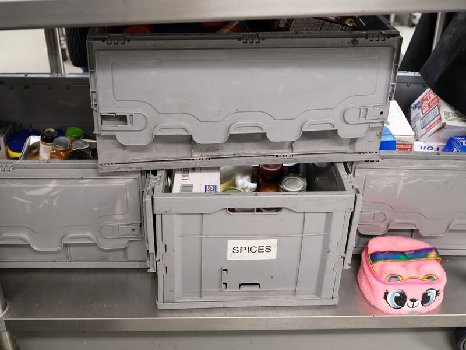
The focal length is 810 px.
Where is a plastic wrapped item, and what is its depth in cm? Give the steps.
Pixel: (237, 178)
Edge pixels: (220, 175), (257, 184)
Size in pixels = √((257 − 220)² + (184 − 175)²) = 38 px
Actual size ≈ 8.7 cm
Distance from the camera = focal length × actual size / size in pixels = 810 × 8.7 / 38 = 185.4 cm
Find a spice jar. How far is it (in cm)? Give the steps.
Pixel: (46, 143)
Edge pixels: (42, 160), (50, 128)
Size in pixels = √((50 − 42)² + (160 − 128)²) = 33 px
Actual size ≈ 7.6 cm
Distance from the camera = focal length × actual size / size in pixels = 810 × 7.6 / 33 = 186.5 cm
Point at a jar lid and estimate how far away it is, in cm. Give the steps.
Pixel: (20, 139)
Edge pixels: (8, 147), (38, 130)
Size in pixels = √((38 − 8)² + (147 − 130)²) = 34 px
Actual size ≈ 8.8 cm
Distance from the camera = focal length × actual size / size in pixels = 810 × 8.8 / 34 = 209.6 cm
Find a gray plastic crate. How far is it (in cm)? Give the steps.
Pixel: (242, 95)
Edge pixels: (92, 105), (393, 88)
Size in pixels = √((393 − 92)² + (105 − 88)²) = 301 px
Actual size ≈ 62.2 cm
Distance from the camera = focal length × actual size / size in pixels = 810 × 62.2 / 301 = 167.4 cm
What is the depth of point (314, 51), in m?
1.648
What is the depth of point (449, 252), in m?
2.008
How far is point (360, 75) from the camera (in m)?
1.683
